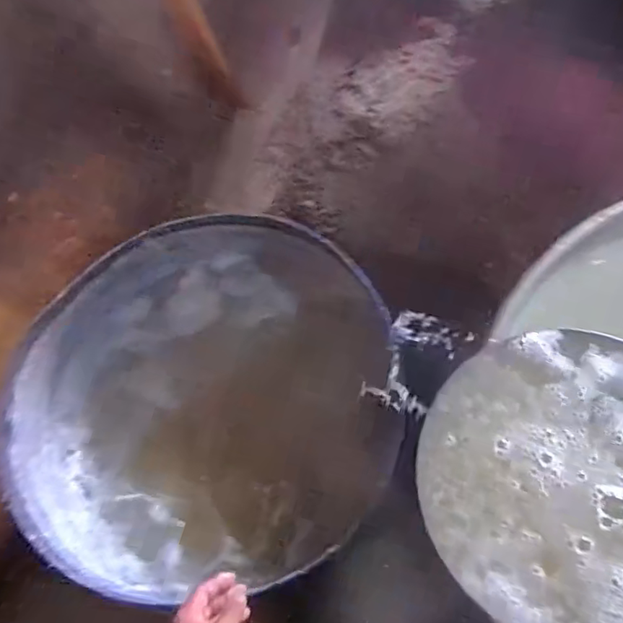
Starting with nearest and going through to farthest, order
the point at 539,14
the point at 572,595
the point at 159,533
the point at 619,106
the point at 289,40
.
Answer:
the point at 572,595, the point at 159,533, the point at 619,106, the point at 539,14, the point at 289,40

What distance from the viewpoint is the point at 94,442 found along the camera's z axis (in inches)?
37.87

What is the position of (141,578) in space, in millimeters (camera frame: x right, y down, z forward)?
(-246, 392, 849)

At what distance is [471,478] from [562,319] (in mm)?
573

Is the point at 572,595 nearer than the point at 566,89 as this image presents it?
Yes

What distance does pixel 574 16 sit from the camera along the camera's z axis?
1.385 m

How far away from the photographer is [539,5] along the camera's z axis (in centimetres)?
148.1

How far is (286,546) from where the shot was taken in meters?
0.867

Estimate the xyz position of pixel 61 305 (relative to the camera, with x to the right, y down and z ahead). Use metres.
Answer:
(-0.386, -0.007, 0.932)

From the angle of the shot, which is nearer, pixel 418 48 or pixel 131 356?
pixel 131 356

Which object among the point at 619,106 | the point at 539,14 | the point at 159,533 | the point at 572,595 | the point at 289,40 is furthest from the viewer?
the point at 289,40

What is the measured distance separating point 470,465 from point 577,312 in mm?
570

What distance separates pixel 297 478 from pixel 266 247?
404 mm

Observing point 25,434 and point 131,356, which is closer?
point 25,434

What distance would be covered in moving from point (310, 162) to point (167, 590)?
1.236m

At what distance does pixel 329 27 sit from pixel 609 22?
756 mm

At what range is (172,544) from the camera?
35.16 inches

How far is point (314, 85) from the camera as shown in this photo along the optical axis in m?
1.732

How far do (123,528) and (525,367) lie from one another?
664 millimetres

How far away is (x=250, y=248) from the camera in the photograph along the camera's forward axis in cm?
103.1

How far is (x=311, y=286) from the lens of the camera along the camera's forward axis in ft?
3.306

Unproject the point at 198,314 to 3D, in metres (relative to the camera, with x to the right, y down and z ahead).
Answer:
(-0.196, 0.007, 1.027)

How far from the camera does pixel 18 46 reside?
84.2 centimetres
